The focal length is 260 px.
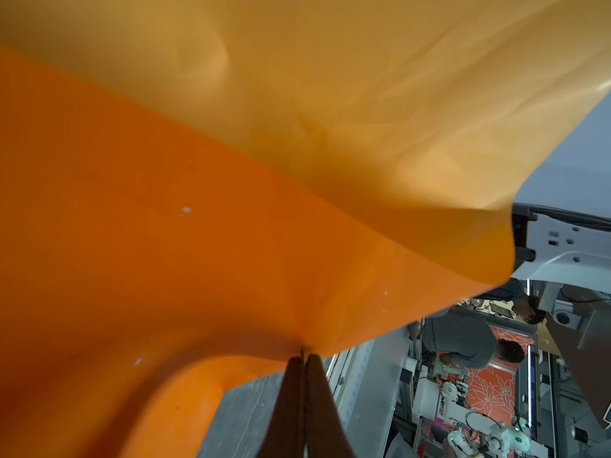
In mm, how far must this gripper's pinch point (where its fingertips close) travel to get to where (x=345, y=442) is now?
37

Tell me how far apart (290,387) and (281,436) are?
1.5 cm

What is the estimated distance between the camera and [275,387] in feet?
0.560

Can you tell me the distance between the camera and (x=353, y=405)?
0.344 m

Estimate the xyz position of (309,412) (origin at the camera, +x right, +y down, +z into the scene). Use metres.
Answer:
(0.001, 0.045, 0.068)

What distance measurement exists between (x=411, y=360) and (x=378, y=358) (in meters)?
0.407

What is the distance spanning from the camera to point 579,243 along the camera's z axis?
11.06 inches

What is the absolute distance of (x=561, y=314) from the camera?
67.0cm

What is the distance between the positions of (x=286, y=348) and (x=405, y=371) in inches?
27.76

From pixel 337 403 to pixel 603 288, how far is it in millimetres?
311

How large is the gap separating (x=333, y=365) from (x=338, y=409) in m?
0.069

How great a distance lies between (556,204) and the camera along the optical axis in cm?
59.4

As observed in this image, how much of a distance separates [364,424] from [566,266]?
13.26 inches

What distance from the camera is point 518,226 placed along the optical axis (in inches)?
11.93

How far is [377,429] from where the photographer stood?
0.499 meters

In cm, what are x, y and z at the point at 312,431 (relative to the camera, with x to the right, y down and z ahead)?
(0.2, 4.5, 6.2)

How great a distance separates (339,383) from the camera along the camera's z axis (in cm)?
28.9

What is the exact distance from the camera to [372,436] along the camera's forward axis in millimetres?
473

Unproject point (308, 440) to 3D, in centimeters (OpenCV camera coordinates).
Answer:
(0.1, 4.7, 6.2)
